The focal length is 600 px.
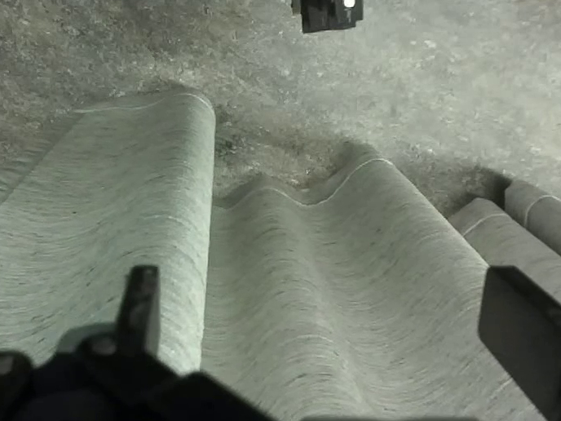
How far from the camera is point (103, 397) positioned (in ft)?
0.341

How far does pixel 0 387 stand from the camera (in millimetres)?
97

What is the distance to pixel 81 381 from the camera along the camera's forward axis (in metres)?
0.108

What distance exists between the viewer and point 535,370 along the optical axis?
0.467ft

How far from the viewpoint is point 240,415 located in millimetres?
89

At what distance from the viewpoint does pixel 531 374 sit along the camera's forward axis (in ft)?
0.472

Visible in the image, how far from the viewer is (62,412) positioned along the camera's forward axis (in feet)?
0.353
